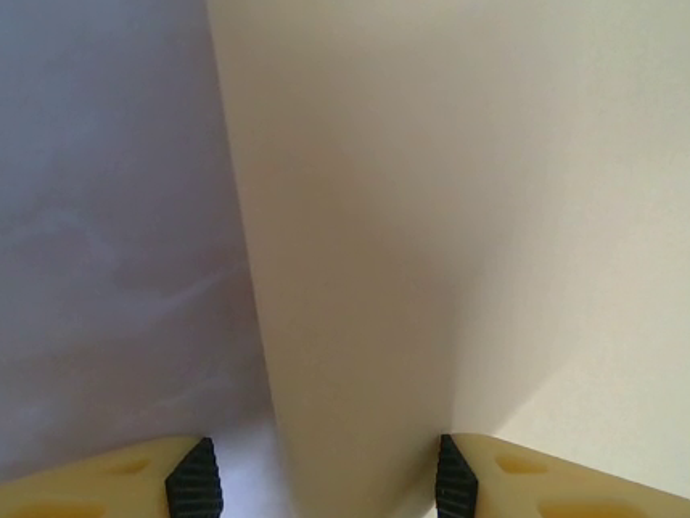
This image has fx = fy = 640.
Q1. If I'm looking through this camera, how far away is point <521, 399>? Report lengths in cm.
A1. approximately 11.5cm

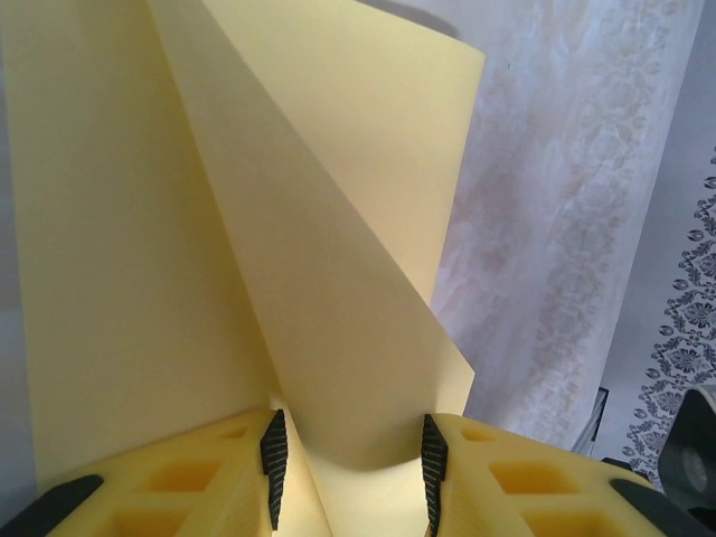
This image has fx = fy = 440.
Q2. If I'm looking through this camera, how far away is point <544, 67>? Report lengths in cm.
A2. approximately 16.2cm

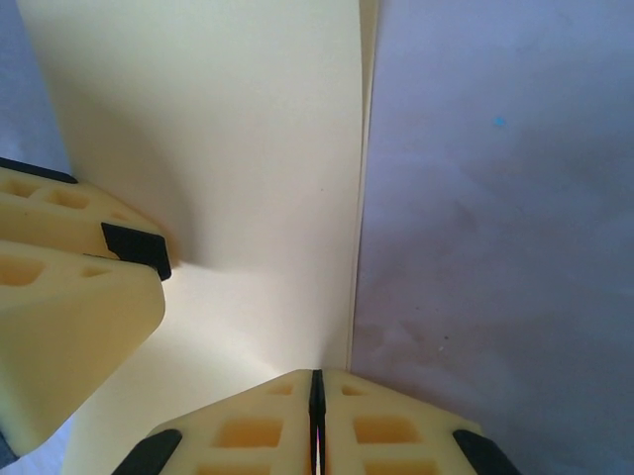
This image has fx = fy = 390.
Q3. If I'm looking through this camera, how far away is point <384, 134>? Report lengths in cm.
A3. approximately 7.2cm

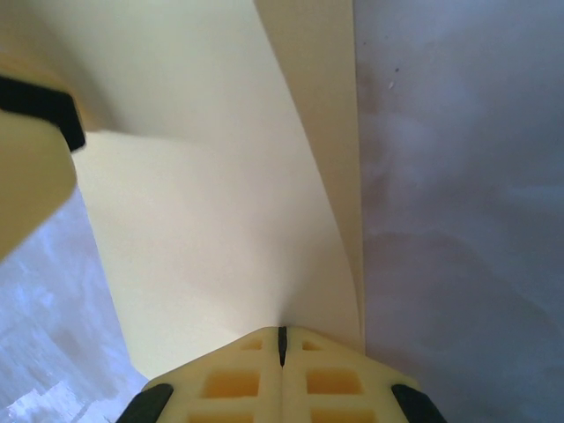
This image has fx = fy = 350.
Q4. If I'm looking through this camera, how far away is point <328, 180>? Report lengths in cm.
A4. approximately 7.4cm

